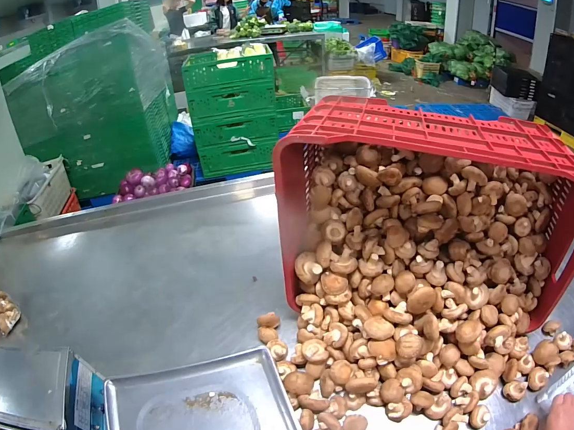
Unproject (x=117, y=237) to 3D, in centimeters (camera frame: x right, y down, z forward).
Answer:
(-53.3, 7.6, 90.4)

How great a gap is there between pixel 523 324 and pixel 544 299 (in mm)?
72

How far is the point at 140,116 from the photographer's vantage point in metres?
1.966

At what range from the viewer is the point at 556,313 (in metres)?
0.594

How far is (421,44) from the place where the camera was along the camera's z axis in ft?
14.180

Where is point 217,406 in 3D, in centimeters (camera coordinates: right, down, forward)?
(-12.4, 32.3, 46.3)

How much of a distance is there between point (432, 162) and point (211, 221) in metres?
0.625

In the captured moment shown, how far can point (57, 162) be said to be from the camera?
185.3cm

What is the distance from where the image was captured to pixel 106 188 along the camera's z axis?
2.296m

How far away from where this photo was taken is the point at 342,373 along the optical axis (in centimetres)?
53.2

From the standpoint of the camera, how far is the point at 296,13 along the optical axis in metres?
5.631

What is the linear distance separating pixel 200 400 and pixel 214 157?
5.915ft

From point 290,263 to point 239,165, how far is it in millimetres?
1607

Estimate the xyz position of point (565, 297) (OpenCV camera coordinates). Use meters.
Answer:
(0.740, 0.246, 0.599)

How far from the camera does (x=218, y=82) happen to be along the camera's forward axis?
187.9 centimetres

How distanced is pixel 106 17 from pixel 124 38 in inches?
7.71

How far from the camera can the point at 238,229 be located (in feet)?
2.942

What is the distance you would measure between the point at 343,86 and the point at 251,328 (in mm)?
2152
